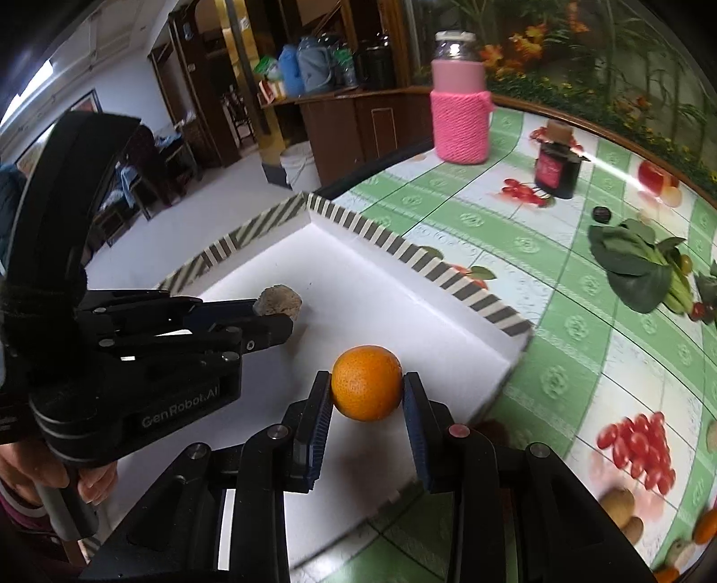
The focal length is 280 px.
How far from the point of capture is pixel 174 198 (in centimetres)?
261.4

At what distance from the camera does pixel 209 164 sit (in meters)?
2.98

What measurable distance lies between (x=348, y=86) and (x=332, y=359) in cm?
151.5

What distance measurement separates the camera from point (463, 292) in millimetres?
154

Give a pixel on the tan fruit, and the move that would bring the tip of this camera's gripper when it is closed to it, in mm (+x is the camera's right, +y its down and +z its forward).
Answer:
[278,299], offset (-54, -42, 32)

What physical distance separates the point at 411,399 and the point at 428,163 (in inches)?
13.15

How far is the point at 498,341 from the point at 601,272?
14.4 cm

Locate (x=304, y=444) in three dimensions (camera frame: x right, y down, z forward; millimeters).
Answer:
(-18, 39, 72)

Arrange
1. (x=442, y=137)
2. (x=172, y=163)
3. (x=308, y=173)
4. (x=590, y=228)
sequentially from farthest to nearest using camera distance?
(x=172, y=163) → (x=308, y=173) → (x=442, y=137) → (x=590, y=228)

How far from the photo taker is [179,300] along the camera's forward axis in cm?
13.4

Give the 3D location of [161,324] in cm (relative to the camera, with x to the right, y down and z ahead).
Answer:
(-11.3, 0.9, 12.3)

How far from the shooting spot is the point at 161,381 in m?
0.07

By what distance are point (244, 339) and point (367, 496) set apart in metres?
0.10

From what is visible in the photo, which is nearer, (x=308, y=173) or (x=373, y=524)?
(x=373, y=524)

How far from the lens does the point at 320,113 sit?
1.18m

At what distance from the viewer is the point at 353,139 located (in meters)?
1.21

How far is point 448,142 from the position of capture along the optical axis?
0.985ft

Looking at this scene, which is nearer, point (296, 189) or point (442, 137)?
point (442, 137)
